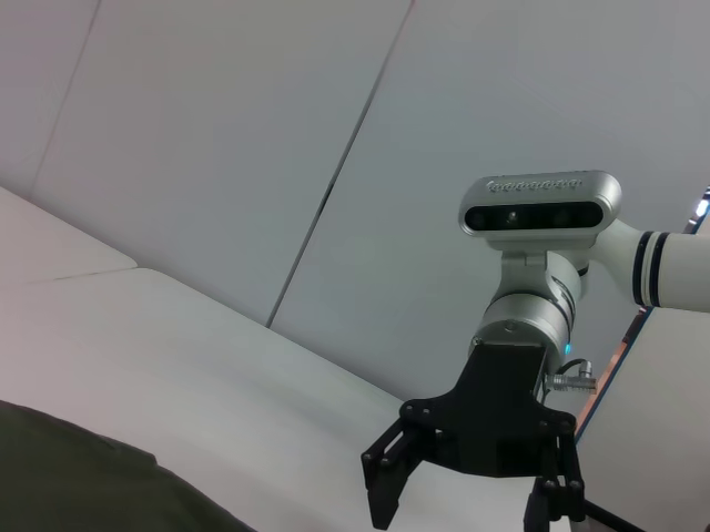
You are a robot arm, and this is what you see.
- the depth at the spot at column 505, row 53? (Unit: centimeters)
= 78.5
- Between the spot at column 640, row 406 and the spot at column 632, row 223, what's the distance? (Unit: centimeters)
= 114.0
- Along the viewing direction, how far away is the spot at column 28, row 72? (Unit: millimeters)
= 922
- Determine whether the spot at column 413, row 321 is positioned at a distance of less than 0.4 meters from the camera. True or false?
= false
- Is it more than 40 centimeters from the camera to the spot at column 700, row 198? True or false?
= true
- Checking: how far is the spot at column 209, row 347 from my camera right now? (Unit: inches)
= 28.4
